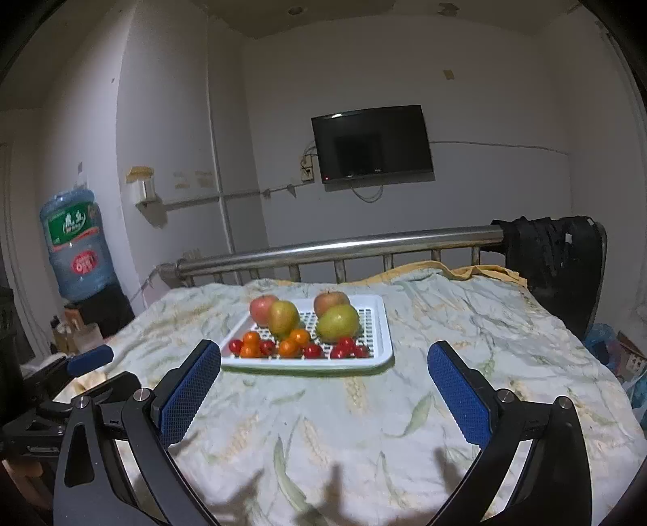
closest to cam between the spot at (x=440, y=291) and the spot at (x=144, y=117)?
the spot at (x=440, y=291)

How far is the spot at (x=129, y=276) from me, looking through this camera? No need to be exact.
73 centimetres

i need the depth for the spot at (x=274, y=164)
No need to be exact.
169 centimetres

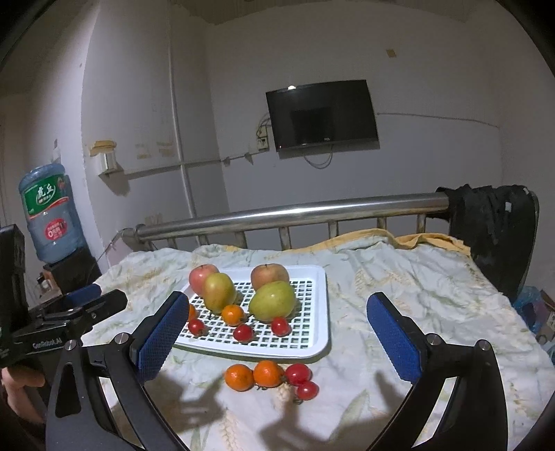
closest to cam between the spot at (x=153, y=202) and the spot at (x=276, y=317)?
the spot at (x=276, y=317)

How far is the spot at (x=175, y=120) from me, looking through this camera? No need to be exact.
109 centimetres

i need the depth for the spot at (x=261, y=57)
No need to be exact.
129 centimetres

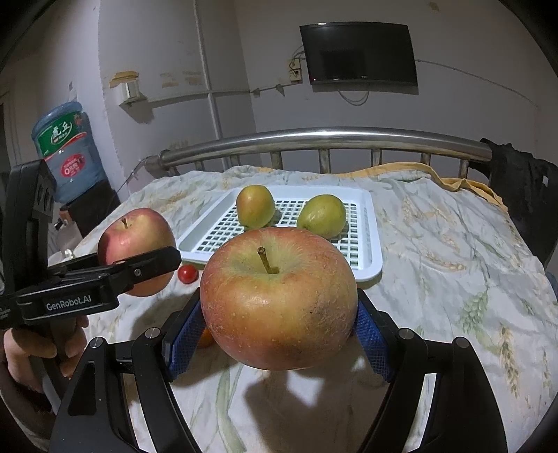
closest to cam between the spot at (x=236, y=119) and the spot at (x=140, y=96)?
the spot at (x=140, y=96)

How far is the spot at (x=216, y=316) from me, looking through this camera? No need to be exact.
7 centimetres

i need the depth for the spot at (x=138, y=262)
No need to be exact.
12 centimetres

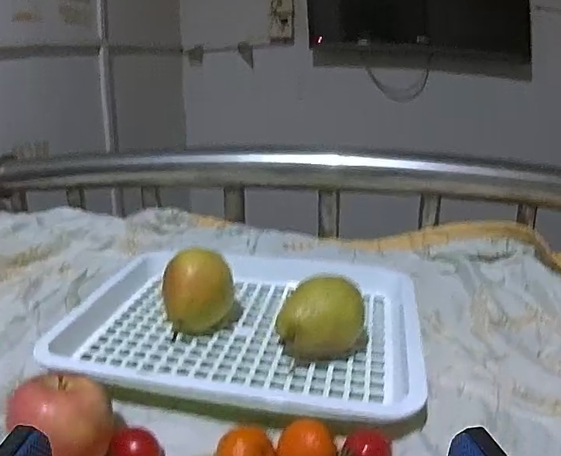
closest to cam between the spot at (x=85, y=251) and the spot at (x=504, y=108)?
the spot at (x=85, y=251)

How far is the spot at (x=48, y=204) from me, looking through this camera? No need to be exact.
83 centimetres

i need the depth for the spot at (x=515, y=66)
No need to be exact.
146 centimetres

